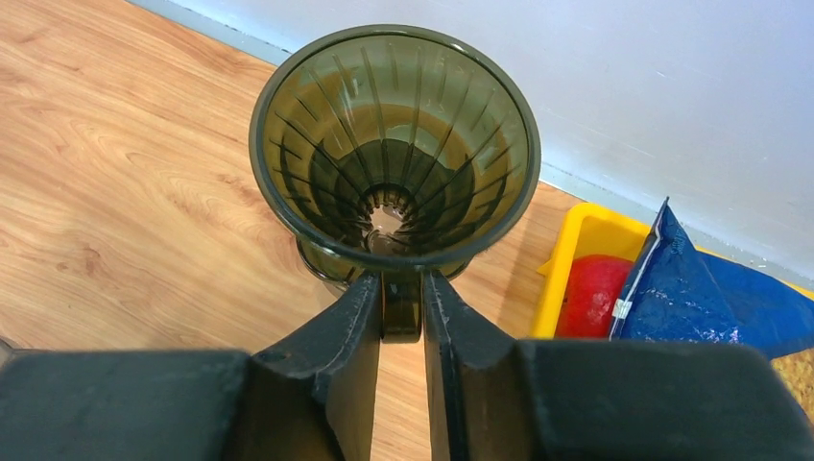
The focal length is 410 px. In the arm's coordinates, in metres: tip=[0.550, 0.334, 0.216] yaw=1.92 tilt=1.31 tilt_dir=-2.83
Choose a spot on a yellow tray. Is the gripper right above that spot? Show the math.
Yellow tray: pixel (597, 232)
Going straight down, the gripper lands at: (386, 277)
Gap right in the picture ~ 0.174 m
Gap up in the picture ~ 0.084 m
Picture right, in the arm's axes = (cos(yaw), sin(yaw)) = (cos(1.92), sin(1.92)) = (-0.342, 0.940)
Picture up, in the arm's axes = (-sin(yaw), cos(yaw)) = (-0.940, -0.342)
Move = gap right * picture right + gap up * picture up = 0.174 * (-0.342, 0.940) + 0.084 * (-0.940, -0.342) = (-0.138, 0.135) m
Goal = tip + move = (0.550, 0.334) + (-0.138, 0.135) = (0.412, 0.469) m
Distance to move = sqrt((-0.138)**2 + 0.135**2) = 0.193 m
Lined up (within 0.02 m)? 0.193 >= 0.02, so no
